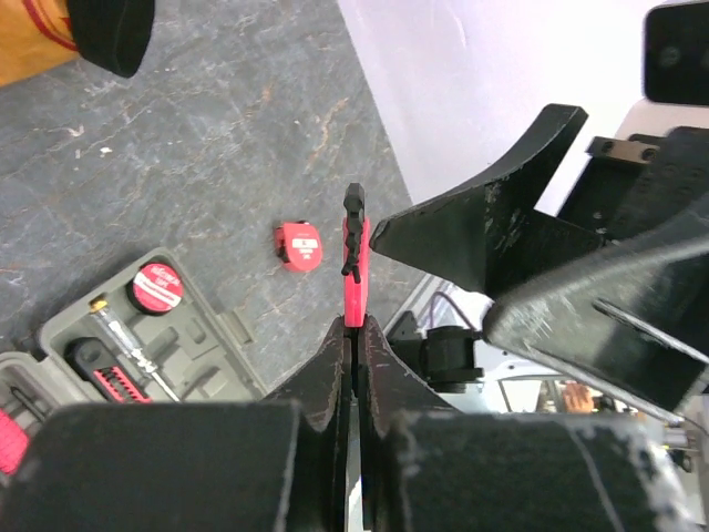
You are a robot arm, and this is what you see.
what is distance of the point at (460, 477) to the camera

roughly 0.031m

From this vantage point, how far off is the point at (353, 154)?

roughly 0.681m

Estimate how far from the lens the point at (421, 26) is.

roughly 0.705m

What's the front-to-back distance from the point at (515, 239) to the point at (127, 175), relative to the camera?

roughly 0.167m

I'm checking: the point at (633, 164) further than 0.13m from the camera?

yes

What distance is the point at (651, 150) from the camera at?

roughly 0.188m

